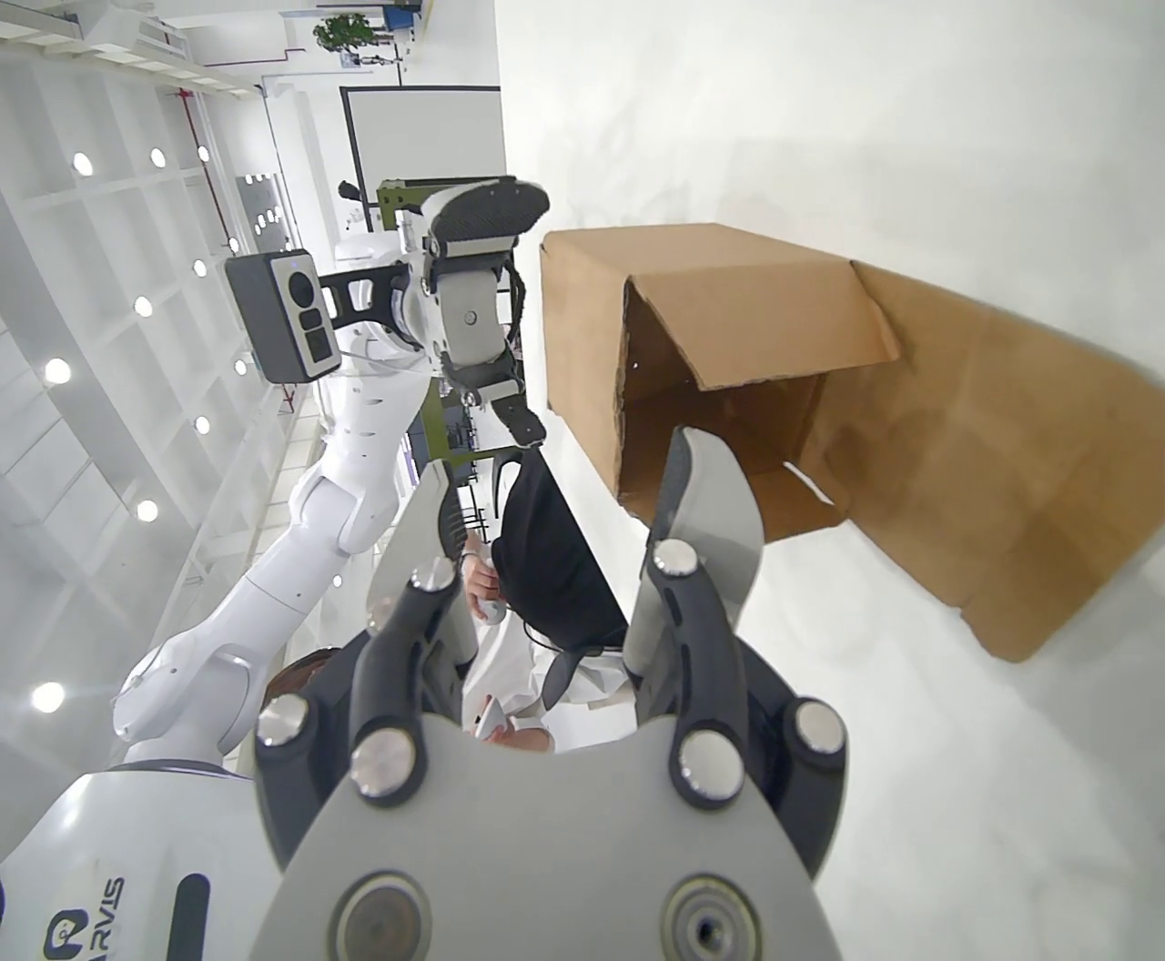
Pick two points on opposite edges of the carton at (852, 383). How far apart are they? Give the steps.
True span ≈ 8.8 cm
Endpoints: (795, 534), (894, 274)
Apparent span = √((894 - 795)² + (534 - 274)²) = 278 px
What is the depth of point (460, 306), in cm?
25.4
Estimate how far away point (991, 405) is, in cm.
10.4
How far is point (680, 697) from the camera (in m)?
0.06
